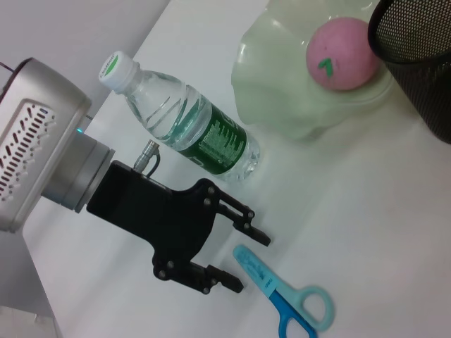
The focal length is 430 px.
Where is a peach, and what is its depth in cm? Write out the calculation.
Position in the image: (343, 53)
Edges: (327, 21), (353, 90)
Apparent span = √((353 − 327)² + (90 − 21)²) = 74 px
Physical span ≈ 6.5 cm
Distance from the camera = focal length × physical span / apparent span = 430 × 6.5 / 74 = 37.8 cm
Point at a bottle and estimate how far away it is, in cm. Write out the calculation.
Position in the image: (189, 123)
Edges: (108, 58), (249, 173)
Apparent span = √((249 − 108)² + (173 − 58)²) = 182 px
Physical span ≈ 17.7 cm
Distance from the camera = focal length × physical span / apparent span = 430 × 17.7 / 182 = 41.8 cm
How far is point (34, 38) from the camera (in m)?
0.756
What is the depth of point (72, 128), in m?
0.278
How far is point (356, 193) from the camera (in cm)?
35.5
